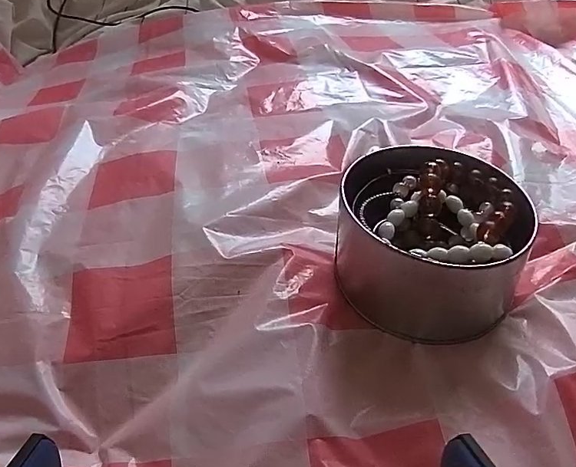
How far is the spot at (366, 295) from where the picture was taken?
A. 0.22m B. 0.13m
A. 0.22m
Need to know the nearer one: the spot at (230, 60) or the spot at (361, 297).
A. the spot at (361, 297) B. the spot at (230, 60)
A. the spot at (361, 297)
Next, the distance between the spot at (54, 388) and the spot at (366, 295).
A. 0.04m B. 0.07m C. 0.10m D. 0.15m
D. 0.15m
Tell me: the spot at (54, 388) or the spot at (89, 276), which is nearer the camera?
A. the spot at (89, 276) B. the spot at (54, 388)
B. the spot at (54, 388)
Quick one: depth of the spot at (147, 373)?
A. 0.56m B. 0.33m C. 0.20m D. 0.12m
C. 0.20m
So how far away from us is the spot at (408, 371) in this picture?
A. 0.09m B. 0.20m C. 0.04m
B. 0.20m
how far the spot at (89, 276) from the spot at (147, 373)
A. 0.07m B. 0.18m C. 0.30m D. 0.11m
A. 0.07m
